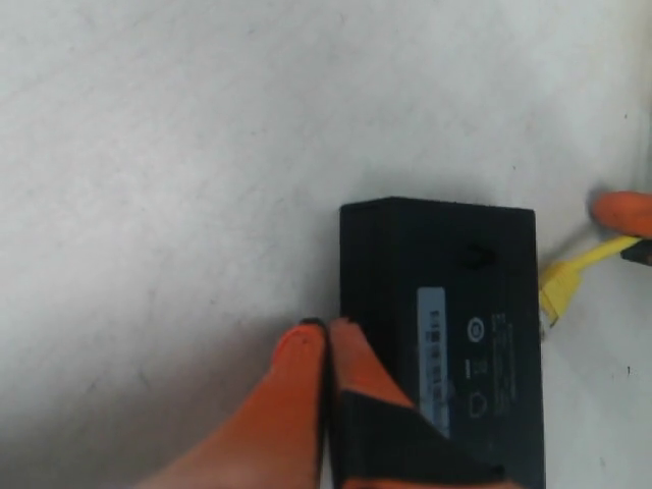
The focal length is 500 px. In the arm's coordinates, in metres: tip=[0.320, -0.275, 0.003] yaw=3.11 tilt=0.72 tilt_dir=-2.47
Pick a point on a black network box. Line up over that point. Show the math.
Black network box: pixel (449, 307)
Spot straight below the gripper: (331, 355)
Offset right in the picture ≈ 0.018 m
Offset up in the picture ≈ 0.013 m
Picture right, in the arm's axes = (cos(yaw), sin(yaw)) = (cos(3.11), sin(3.11)) = (-1.000, 0.032)
Picture up, in the arm's axes = (-sin(yaw), cos(yaw)) = (-0.032, -1.000)
Move = offset right × picture right + offset up × picture up = 0.018 × (-1.000, 0.032) + 0.013 × (-0.032, -1.000) = (-0.018, -0.012) m
New position = tip + move = (0.320, -0.275) + (-0.018, -0.012) = (0.302, -0.287) m
Length of the move = √((-0.018)² + (-0.012)²) = 0.022 m
Lined up before the move (within 0.02 m)? 0.022 ≥ 0.02, so no
